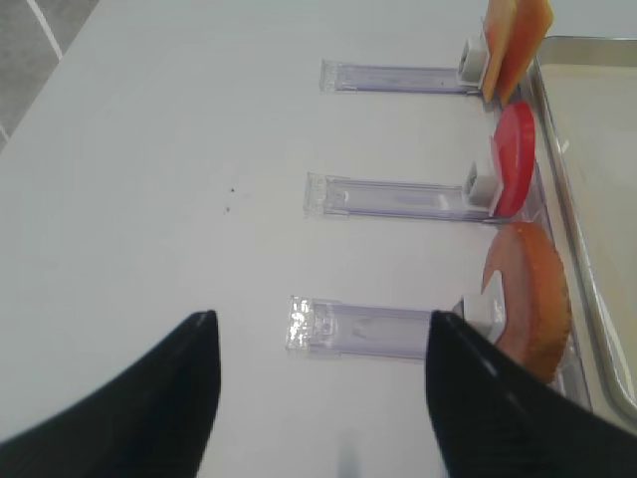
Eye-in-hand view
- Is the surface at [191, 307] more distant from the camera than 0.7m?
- no
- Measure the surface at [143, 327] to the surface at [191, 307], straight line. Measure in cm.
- 3.4cm
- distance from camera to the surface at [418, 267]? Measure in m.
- 0.358m
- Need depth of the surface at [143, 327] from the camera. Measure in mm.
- 336mm
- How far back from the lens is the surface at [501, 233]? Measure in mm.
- 291mm
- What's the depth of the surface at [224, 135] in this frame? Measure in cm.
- 44.3cm
